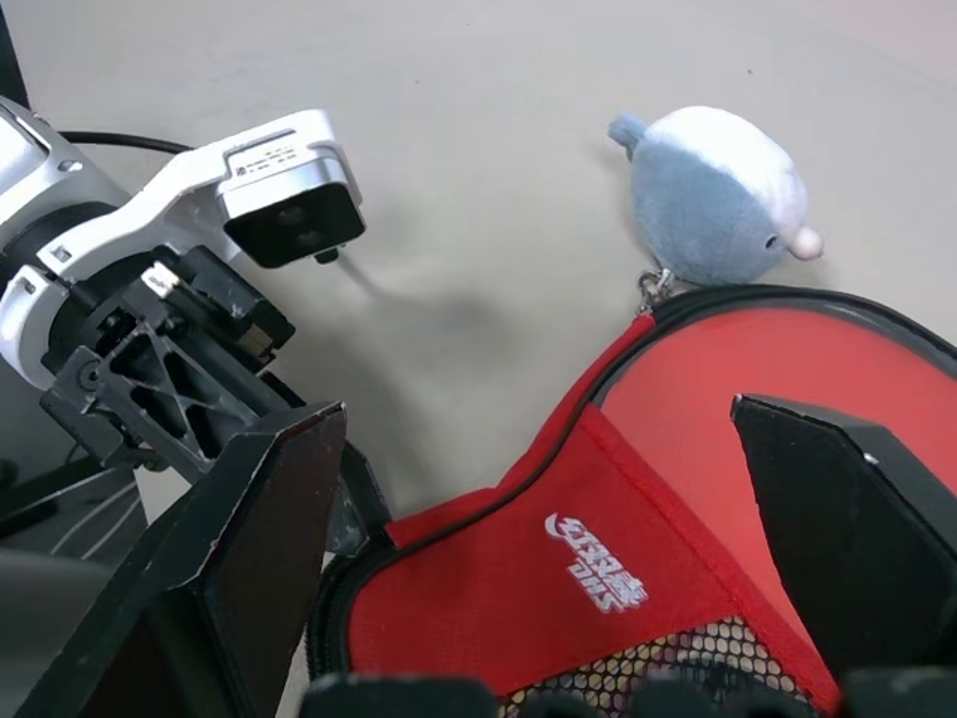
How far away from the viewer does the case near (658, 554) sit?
0.184 m
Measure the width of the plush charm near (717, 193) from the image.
0.063 m
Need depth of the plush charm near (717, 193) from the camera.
0.213 m
